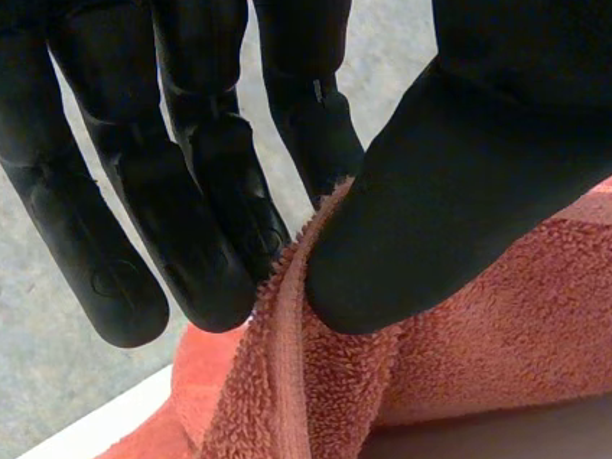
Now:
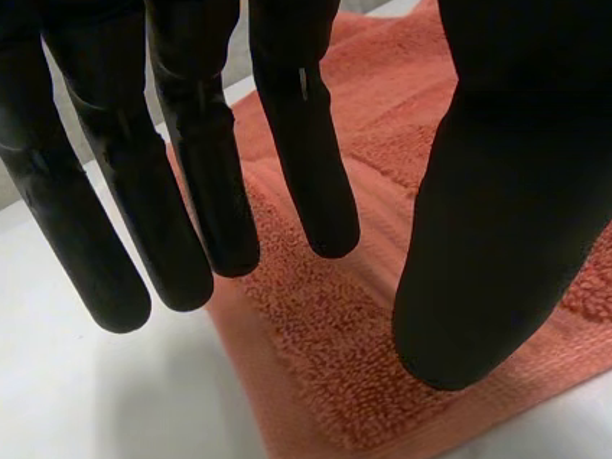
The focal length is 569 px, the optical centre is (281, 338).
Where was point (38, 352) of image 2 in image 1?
out of view
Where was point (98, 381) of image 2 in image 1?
out of view
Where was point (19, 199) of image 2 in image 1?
out of view
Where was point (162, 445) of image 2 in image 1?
out of view
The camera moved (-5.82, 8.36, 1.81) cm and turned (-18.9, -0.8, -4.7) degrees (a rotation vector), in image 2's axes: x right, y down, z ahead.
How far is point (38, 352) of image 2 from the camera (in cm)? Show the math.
Match in image 1: out of view, so can't triangulate
Depth by eye ≈ 24.1 cm
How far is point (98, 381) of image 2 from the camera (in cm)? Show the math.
Match in image 1: out of view, so can't triangulate
Depth by eye ≈ 19.7 cm
